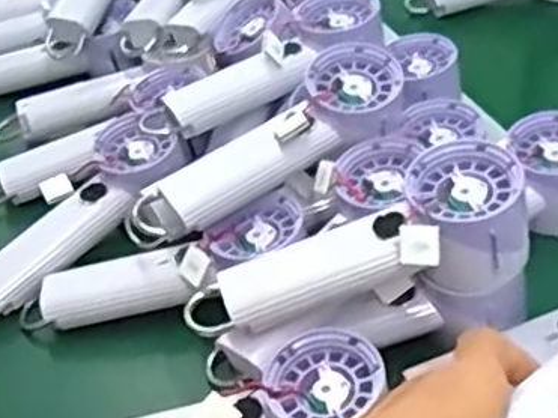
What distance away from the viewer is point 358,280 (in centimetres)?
47.5

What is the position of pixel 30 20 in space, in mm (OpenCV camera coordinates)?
(-237, -180, 808)

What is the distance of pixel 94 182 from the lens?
24.46 inches

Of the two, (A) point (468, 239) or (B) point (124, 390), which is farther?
(B) point (124, 390)

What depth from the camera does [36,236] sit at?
600mm

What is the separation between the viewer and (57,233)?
600 millimetres

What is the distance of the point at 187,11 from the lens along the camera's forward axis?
719 mm

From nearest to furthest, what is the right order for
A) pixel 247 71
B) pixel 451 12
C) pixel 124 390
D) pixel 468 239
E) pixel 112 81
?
1. pixel 468 239
2. pixel 124 390
3. pixel 247 71
4. pixel 112 81
5. pixel 451 12

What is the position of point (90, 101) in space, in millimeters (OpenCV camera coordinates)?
(-158, -90, 717)

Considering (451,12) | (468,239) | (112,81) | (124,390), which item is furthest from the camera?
(451,12)

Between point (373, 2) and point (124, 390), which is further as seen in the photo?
point (373, 2)

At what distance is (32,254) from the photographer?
59.6cm

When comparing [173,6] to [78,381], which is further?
[173,6]

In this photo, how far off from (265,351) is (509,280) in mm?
143

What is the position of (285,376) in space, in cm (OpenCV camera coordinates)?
(0.3, 9.0, 46.9)

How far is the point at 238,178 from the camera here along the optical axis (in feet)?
1.82

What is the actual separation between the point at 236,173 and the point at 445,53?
23.4cm

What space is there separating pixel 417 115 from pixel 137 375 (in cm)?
26.8

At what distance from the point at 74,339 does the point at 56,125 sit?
21.6cm

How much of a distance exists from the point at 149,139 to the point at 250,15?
0.476ft

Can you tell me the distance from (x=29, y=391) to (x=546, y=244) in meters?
0.37

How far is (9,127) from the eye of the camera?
72.7cm

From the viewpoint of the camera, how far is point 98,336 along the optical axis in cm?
57.1
